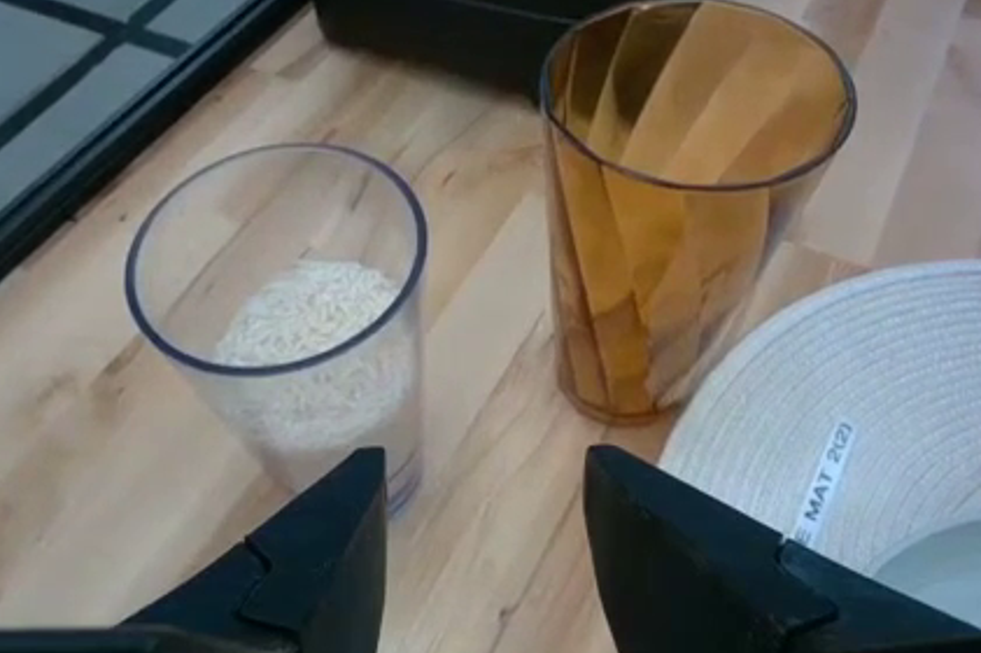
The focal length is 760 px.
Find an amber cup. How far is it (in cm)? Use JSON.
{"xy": [697, 94], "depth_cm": 26.6}
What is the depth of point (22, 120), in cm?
193.6
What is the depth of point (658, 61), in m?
0.261
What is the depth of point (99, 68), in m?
2.034
